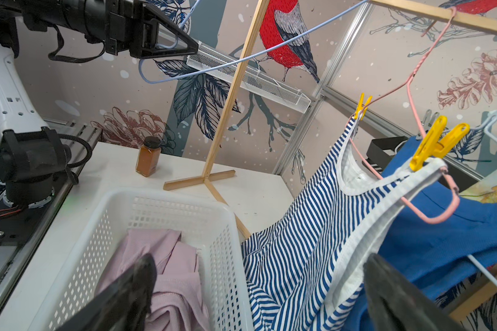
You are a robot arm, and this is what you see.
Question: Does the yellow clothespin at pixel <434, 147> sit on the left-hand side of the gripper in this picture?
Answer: no

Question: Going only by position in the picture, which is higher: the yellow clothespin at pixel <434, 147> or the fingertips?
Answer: the yellow clothespin at pixel <434, 147>

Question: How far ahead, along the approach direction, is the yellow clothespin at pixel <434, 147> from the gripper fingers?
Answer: 0.117 m

